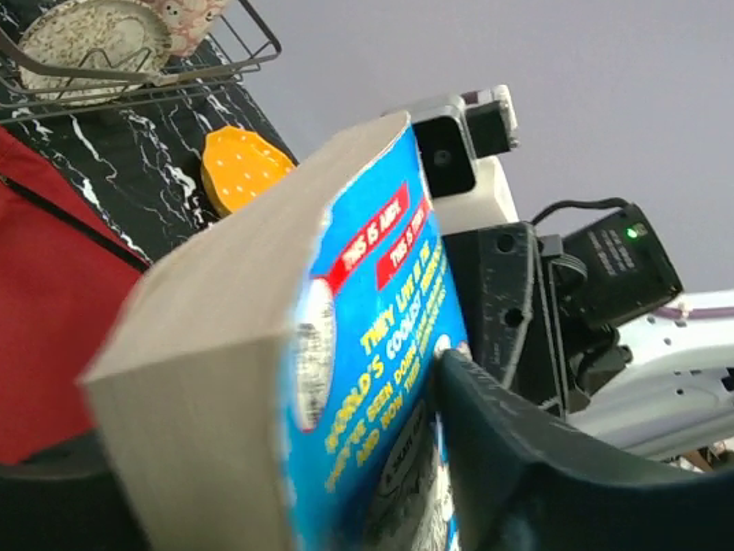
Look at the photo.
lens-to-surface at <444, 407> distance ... 5.2 inches
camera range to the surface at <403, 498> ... 4.3 inches
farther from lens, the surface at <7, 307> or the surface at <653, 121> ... The surface at <653, 121>
